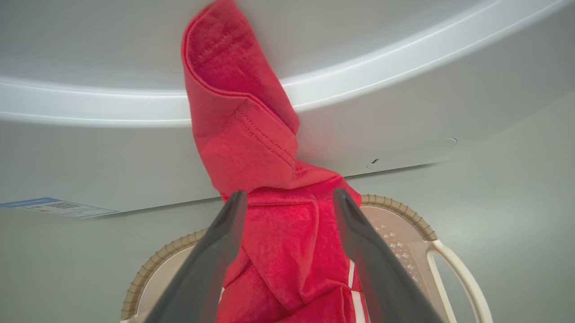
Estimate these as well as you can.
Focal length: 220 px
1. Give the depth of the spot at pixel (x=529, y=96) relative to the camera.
Maybe 141 mm.
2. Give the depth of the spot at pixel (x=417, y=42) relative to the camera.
Maybe 107 mm.
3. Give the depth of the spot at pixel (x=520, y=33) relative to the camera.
Maybe 91 mm.
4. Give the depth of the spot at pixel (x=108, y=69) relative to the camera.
Maybe 106 mm.
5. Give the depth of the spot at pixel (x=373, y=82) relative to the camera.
Maybe 117 mm.
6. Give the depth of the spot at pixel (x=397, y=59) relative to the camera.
Maybe 112 mm.
